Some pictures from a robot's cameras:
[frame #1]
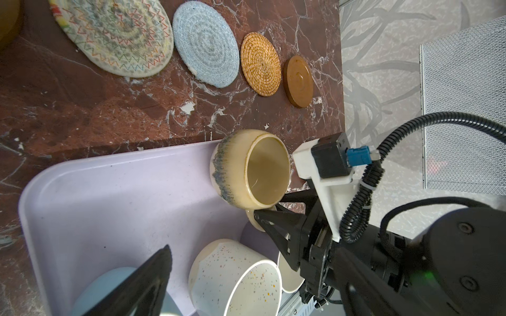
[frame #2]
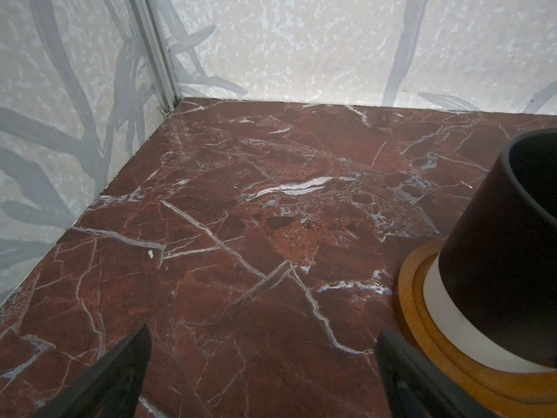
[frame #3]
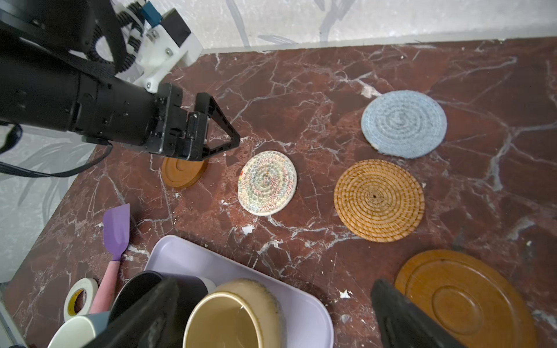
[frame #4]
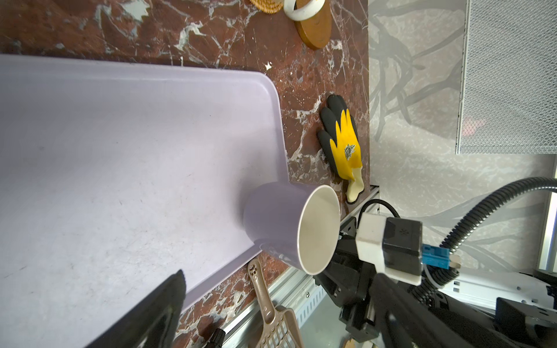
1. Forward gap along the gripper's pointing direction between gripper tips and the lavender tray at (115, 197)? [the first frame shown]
about 0.090 metres
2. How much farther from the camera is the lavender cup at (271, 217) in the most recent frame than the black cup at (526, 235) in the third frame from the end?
0.120 metres
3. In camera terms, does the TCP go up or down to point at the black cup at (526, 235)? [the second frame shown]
up
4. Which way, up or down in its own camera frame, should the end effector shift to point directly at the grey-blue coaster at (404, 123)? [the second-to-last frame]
up
